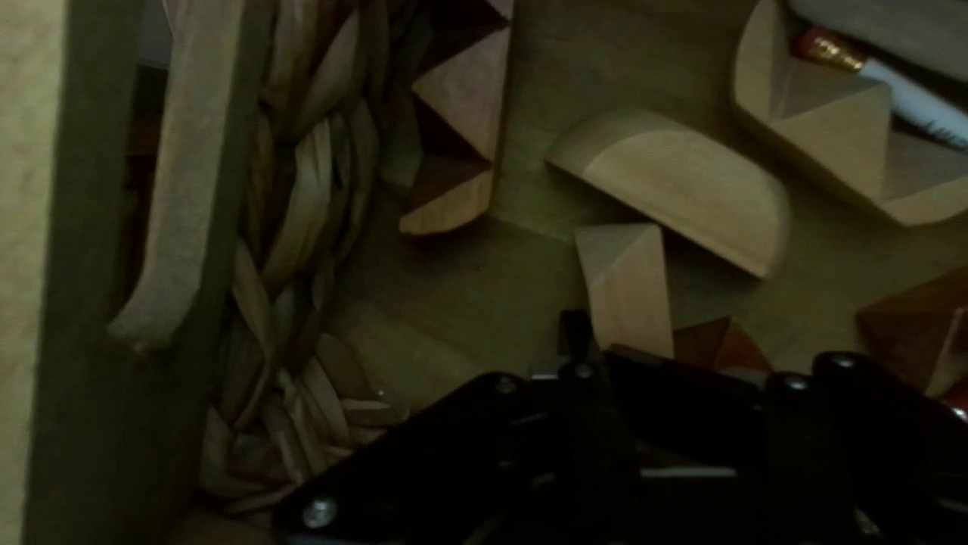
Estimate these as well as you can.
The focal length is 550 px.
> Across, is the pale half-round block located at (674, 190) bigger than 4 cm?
No.
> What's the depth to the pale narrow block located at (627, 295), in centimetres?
It's roughly 14.1 cm from the lens.
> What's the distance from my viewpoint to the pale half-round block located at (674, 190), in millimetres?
That's 139 mm.
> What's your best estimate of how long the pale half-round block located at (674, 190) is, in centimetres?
close to 6.2 cm
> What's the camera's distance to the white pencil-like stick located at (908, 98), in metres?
Close to 0.139 m.
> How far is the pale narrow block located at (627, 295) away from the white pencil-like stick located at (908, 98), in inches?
The distance is about 3.4 in.
